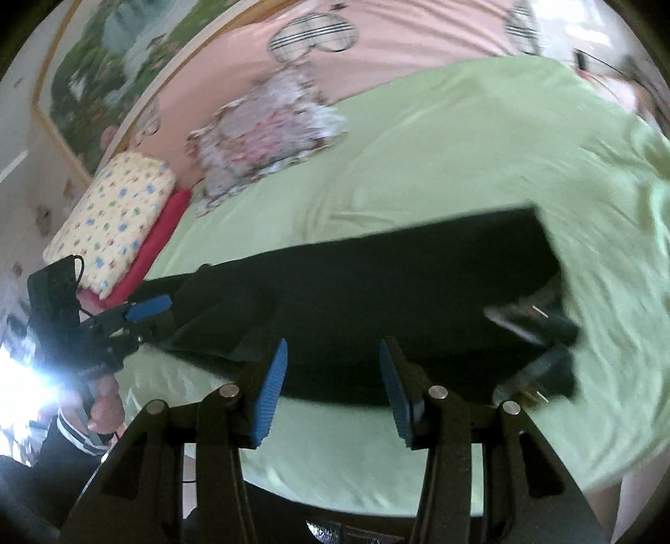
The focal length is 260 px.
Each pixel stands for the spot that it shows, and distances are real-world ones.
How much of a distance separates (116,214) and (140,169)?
0.192 metres

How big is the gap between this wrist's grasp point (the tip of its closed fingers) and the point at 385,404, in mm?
54

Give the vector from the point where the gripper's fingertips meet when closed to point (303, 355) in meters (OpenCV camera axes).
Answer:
(-0.023, 0.023, 0.057)

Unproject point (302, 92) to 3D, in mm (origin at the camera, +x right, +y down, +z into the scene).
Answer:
(-71, -424, 485)

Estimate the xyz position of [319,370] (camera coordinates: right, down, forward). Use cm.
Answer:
(-0.9, 6.7, 17.5)

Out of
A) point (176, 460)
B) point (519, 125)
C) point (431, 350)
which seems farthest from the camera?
point (519, 125)

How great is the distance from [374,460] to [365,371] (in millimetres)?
58

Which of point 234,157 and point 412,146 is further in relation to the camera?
point 234,157

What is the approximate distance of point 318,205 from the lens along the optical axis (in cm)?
36.7

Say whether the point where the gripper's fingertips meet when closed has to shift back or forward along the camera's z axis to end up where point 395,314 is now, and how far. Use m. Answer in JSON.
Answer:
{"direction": "forward", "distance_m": 0.033}

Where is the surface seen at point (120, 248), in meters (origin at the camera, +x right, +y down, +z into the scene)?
(-0.612, -0.079, 0.553)

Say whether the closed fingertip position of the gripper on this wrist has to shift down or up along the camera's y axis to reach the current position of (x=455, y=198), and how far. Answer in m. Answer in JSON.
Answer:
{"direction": "up", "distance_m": 0.110}

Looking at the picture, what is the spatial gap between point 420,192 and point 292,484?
29.3 cm

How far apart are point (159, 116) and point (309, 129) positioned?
52.5 cm

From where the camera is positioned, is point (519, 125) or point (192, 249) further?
point (192, 249)

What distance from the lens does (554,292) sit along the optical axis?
106mm

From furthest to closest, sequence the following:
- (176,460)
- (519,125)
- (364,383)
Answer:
(519,125) > (364,383) > (176,460)

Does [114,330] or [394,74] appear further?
[394,74]

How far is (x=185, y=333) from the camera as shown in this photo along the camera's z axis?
29.5cm

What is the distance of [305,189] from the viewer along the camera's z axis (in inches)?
16.93

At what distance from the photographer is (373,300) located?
178mm

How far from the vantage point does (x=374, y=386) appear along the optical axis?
149 millimetres

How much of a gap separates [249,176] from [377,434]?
601mm

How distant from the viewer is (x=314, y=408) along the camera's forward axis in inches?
6.64

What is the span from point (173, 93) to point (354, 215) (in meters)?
0.719

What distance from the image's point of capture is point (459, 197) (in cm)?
21.7

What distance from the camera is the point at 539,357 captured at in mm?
96
